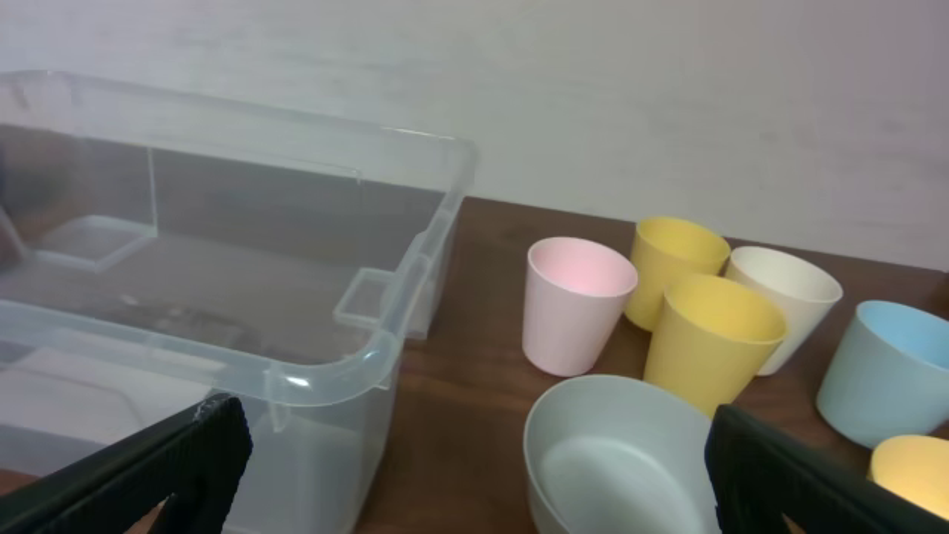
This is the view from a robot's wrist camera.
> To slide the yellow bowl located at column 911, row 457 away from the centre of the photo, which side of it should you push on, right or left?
left
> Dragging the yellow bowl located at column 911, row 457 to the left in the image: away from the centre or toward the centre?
toward the centre
